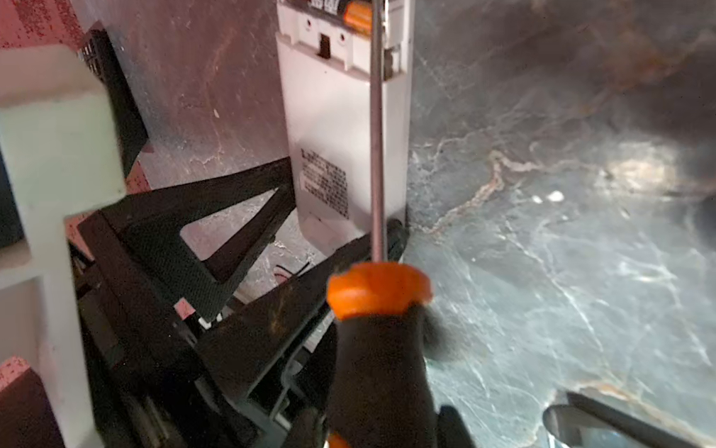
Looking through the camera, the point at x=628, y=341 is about 0.12 meters away.
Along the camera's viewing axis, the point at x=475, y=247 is 0.16 meters out.
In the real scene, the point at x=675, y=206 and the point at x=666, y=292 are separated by 0.02 meters, point to point.
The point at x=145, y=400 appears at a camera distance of 0.14 meters.
